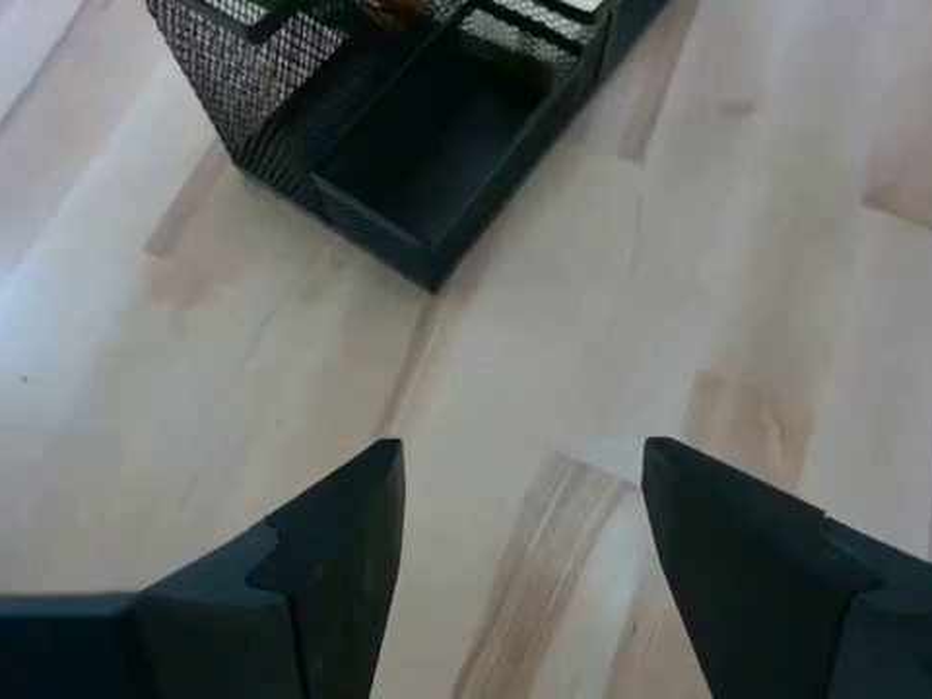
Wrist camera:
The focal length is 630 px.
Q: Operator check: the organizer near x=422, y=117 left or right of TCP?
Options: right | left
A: left
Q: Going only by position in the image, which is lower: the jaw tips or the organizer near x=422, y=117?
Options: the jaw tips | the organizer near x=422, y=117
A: the jaw tips
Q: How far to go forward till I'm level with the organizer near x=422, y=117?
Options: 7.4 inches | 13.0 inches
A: 7.4 inches
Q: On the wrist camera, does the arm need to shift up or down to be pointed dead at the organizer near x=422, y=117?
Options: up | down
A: up
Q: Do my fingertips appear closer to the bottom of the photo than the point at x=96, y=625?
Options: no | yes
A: no
